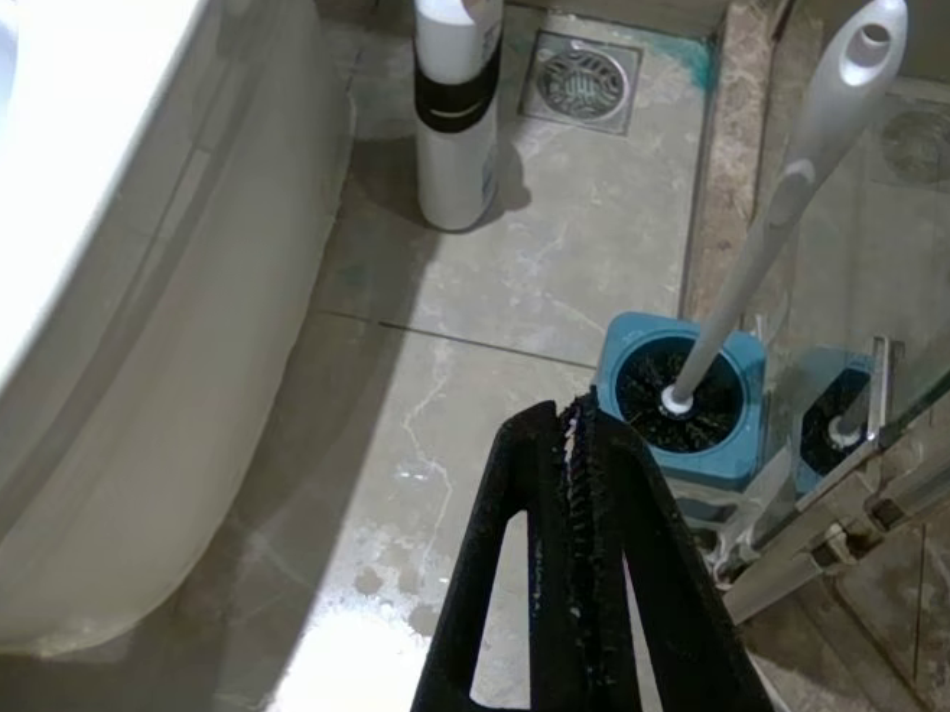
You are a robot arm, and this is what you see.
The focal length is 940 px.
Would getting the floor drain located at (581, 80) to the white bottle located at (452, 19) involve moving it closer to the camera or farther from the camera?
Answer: Closer.
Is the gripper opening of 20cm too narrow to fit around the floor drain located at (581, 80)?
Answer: No.
